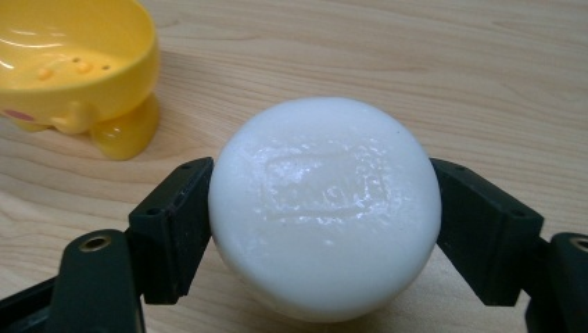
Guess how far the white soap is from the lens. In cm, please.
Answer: 7.4
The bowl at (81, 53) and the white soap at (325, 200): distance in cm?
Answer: 17.6
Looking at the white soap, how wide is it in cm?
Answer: 5.9
